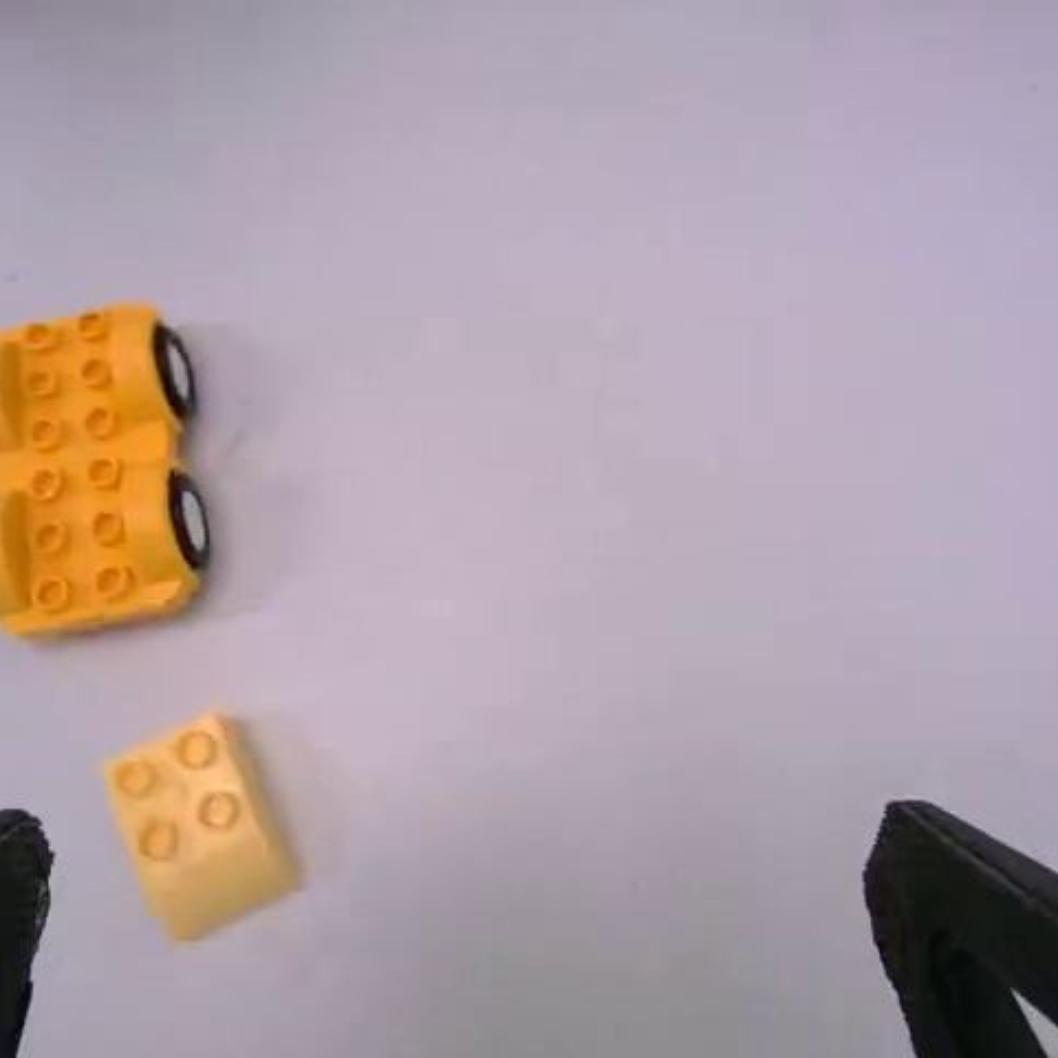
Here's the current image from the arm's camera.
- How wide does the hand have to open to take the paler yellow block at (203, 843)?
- 34mm
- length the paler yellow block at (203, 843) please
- 47mm
